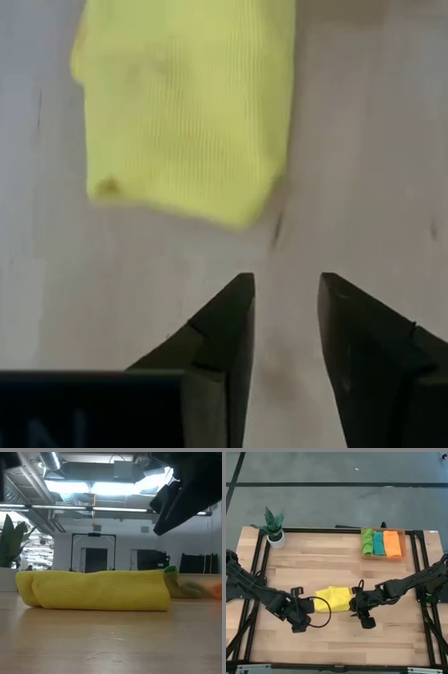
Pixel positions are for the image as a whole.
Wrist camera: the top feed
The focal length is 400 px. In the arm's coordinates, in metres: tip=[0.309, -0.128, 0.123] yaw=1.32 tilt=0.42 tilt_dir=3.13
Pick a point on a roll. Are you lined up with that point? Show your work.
Roll: pixel (186, 106)
Going straight down, the gripper lands at: (288, 272)
Error right in the picture ≈ -0.050 m
Error up in the picture ≈ 0.086 m
Picture right, in the arm's axes = (cos(yaw), sin(yaw)) = (cos(1.32), sin(1.32)) = (0.248, 0.969)
Picture up, in the arm's axes = (-sin(yaw), cos(yaw)) = (-0.969, 0.248)
Move = error right × picture right + error up × picture up = -0.050 × (0.248, 0.969) + 0.086 × (-0.969, 0.248) = (-0.096, -0.027) m
Target = tip + move = (0.309, -0.128) + (-0.096, -0.027) = (0.213, -0.155) m
Distance to move = √((-0.096)² + (-0.027)²) = 0.100 m
Lined up (within 0.02 m)? 0.100 ≥ 0.02, so no
